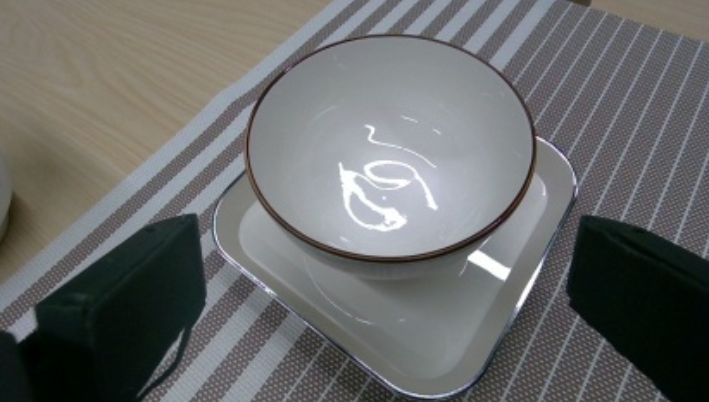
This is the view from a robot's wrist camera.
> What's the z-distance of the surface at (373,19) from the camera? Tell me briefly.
Close to 294mm.
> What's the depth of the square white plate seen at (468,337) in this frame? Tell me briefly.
Approximately 172mm.
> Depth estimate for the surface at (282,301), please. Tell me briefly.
It's about 180mm away.
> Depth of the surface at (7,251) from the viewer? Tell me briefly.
Maybe 213mm.
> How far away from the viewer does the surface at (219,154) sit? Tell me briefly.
237mm.
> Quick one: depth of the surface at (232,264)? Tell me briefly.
Around 186mm.
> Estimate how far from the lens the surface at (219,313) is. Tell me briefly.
I'd say 187mm.
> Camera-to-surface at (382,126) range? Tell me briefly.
About 194mm from the camera.
